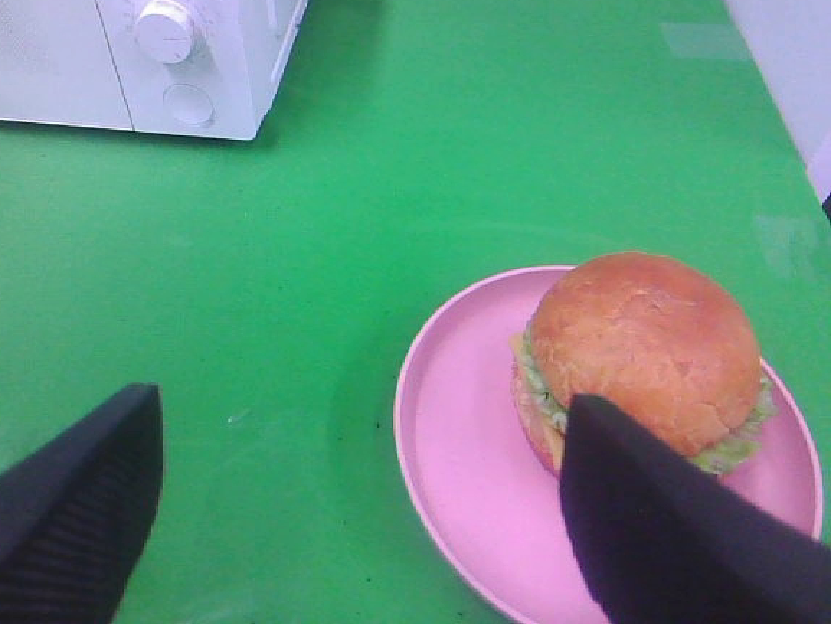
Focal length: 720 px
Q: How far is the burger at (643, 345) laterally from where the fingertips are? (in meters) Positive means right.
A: 0.11
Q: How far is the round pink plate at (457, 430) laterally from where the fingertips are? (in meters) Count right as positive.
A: 0.05
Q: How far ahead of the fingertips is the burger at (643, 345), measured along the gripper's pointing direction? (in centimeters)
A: 17
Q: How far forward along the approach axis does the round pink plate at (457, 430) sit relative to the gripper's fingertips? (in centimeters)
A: 23
